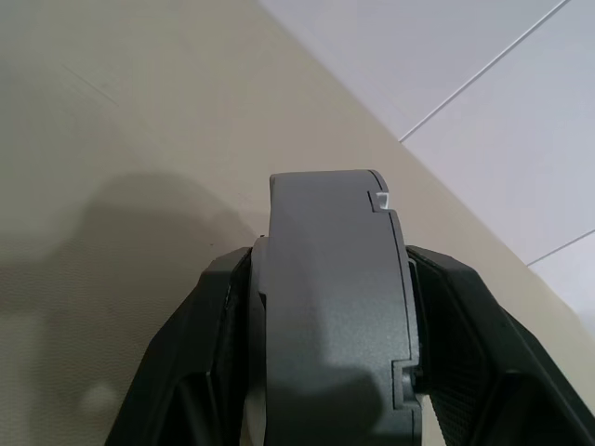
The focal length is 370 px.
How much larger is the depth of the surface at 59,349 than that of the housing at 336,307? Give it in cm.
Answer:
2.2
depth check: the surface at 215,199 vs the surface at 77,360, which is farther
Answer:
surface at 215,199
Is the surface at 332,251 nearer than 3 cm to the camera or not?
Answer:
no
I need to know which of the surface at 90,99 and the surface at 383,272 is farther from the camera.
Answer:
surface at 90,99
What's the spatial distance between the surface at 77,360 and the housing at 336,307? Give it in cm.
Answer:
7.0
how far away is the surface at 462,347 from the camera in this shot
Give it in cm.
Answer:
6.4
